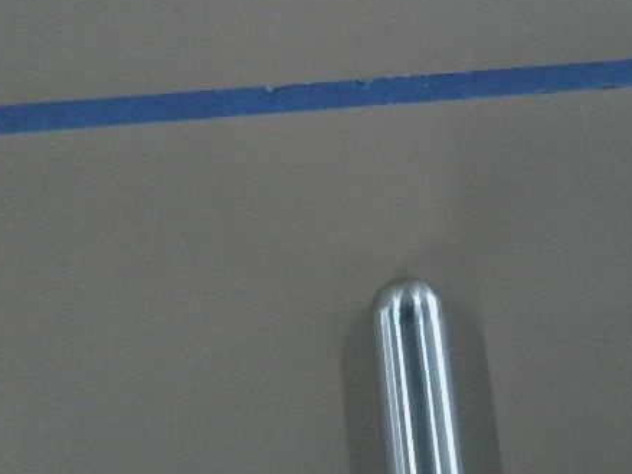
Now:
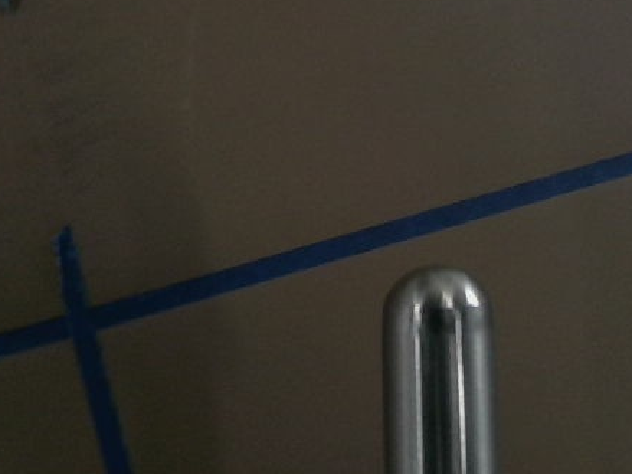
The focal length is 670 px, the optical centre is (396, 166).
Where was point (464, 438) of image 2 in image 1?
moved
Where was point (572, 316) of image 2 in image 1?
out of view
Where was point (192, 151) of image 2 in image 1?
out of view
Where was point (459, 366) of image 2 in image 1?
moved
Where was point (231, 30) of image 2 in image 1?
out of view
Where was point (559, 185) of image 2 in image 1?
out of view
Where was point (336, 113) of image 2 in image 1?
out of view
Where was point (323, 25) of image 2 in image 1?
out of view
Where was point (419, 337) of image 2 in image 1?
moved
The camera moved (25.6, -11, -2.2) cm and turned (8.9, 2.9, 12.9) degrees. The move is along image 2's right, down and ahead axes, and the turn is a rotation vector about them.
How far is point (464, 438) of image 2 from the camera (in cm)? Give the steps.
Match in image 1: it moved, so can't triangulate
Estimated depth ≈ 11.5 cm
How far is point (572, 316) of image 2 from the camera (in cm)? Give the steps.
Match in image 1: out of view, so can't triangulate
Estimated depth ≈ 30.8 cm
